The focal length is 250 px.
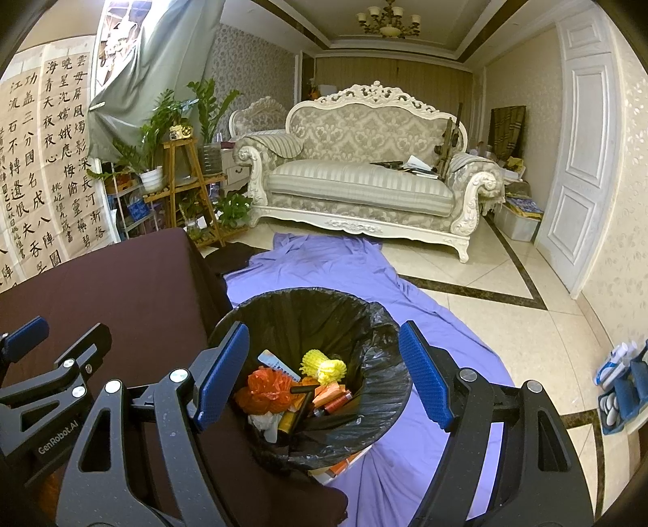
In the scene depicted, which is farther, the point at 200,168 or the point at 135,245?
the point at 200,168

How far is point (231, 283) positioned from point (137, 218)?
88.1cm

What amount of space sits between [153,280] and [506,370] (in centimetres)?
123.0

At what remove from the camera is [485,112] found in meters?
3.167

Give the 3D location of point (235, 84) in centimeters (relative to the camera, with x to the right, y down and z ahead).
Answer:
(-119.4, -235.6, 255.0)

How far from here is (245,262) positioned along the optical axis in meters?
1.461

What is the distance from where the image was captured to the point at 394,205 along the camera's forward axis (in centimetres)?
148.3

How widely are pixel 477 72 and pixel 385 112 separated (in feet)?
12.214

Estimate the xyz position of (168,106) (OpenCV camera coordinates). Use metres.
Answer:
(-0.888, -0.881, 0.998)

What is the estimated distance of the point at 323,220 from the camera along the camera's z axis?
170.1 cm

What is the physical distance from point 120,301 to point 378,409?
13.90 inches

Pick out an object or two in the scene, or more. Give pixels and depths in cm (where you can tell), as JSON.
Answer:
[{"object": "wooden plant stand", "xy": [186, 183], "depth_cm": 129.1}, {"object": "dark brown table", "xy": [122, 292], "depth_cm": 26.3}, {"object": "blue pouch", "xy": [624, 397]}, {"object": "white ornate sofa", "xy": [365, 178], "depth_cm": 149.5}, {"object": "white door", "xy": [575, 162]}, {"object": "trash bin", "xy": [377, 345], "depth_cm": 34.7}]

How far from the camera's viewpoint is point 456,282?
1.350m

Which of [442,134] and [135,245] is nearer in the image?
[135,245]

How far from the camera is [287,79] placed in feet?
11.878

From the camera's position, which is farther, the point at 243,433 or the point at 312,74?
the point at 312,74

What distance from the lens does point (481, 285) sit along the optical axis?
131.6cm

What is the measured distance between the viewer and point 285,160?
179.7cm
